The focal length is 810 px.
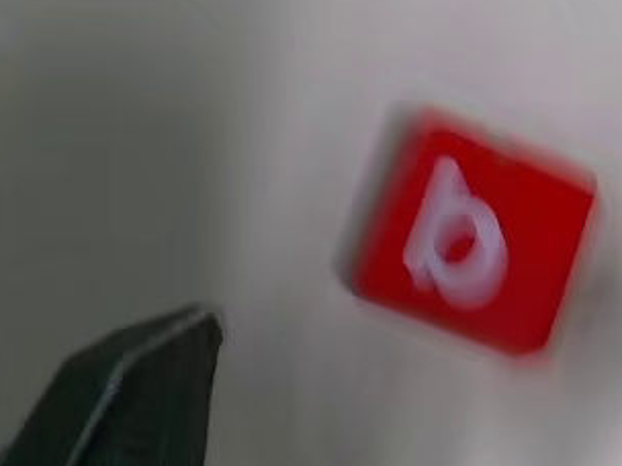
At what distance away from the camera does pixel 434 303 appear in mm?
129

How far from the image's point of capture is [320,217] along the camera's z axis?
5.58 inches

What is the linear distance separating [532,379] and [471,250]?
2.7cm

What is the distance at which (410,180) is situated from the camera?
134mm

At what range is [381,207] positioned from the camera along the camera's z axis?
136 millimetres

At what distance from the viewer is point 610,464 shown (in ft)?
0.444

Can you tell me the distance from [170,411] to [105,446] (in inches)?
0.66

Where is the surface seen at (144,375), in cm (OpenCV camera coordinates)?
(-1.6, 1.4, 7.9)

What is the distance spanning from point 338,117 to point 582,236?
4.8 cm

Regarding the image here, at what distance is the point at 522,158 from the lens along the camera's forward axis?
0.441 feet

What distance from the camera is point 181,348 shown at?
89mm

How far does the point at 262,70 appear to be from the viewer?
14.9 cm

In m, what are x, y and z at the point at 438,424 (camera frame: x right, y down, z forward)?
(0.022, 0.033, 0.135)

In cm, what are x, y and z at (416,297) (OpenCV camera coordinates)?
(1.7, 1.0, 13.0)

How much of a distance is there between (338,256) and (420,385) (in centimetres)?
2.6

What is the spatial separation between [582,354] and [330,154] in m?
0.057

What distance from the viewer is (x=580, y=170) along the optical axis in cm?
14.8
